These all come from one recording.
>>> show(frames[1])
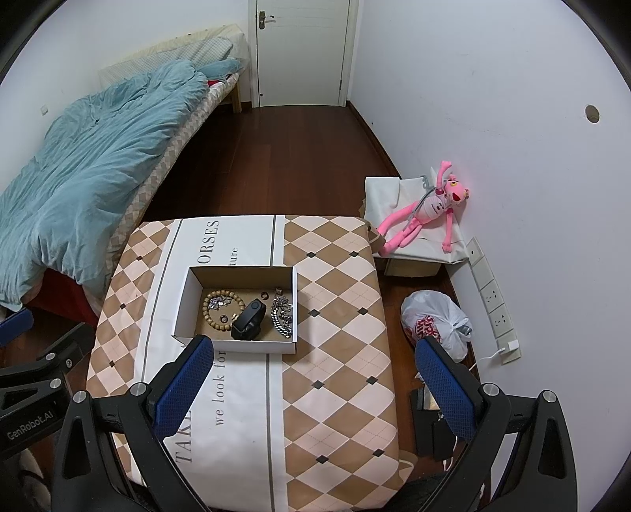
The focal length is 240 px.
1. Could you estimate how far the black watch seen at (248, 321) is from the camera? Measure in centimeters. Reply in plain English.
Roughly 33.7 centimeters from the viewpoint.
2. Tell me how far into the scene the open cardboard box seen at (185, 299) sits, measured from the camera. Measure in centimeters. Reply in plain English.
It's roughly 34.2 centimeters from the lens.
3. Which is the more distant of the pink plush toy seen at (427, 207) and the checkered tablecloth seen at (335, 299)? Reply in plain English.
The pink plush toy sits farther back.
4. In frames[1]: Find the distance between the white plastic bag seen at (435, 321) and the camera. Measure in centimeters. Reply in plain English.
Looks like 68.3 centimeters.
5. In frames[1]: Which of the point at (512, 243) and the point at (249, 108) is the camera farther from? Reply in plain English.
The point at (249, 108), it's more distant.
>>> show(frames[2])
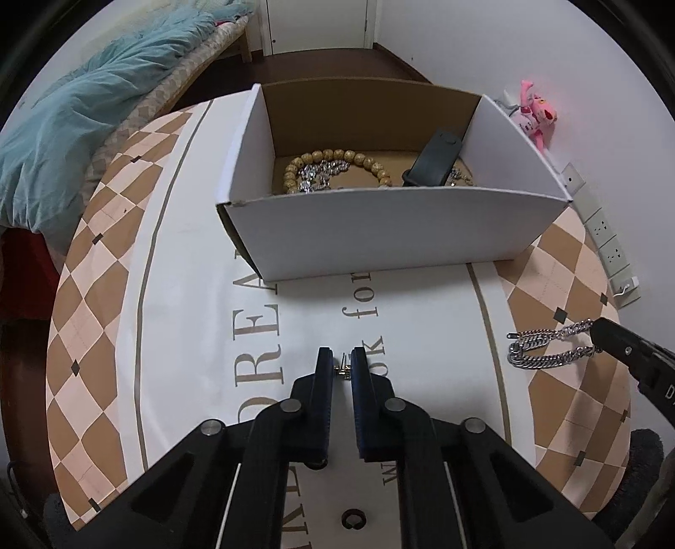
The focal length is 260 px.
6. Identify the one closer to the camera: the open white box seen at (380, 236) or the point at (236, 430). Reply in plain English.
Looks like the point at (236, 430).
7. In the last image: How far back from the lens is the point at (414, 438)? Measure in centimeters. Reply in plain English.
The depth is 6.2 centimeters.
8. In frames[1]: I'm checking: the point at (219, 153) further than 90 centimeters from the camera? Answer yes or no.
Yes
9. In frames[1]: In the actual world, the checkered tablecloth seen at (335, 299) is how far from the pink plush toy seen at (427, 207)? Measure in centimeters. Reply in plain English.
Roughly 61.8 centimeters in a straight line.
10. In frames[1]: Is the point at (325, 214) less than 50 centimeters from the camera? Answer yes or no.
No
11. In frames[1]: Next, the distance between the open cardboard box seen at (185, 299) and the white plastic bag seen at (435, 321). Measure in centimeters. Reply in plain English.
68.8 centimeters
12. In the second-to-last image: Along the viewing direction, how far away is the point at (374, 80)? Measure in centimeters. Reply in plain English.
It's about 132.8 centimeters away.
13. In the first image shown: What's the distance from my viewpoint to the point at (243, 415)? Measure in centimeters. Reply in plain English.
It's 30.5 centimeters away.
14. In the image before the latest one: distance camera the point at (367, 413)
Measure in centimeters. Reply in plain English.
About 31.5 centimeters.
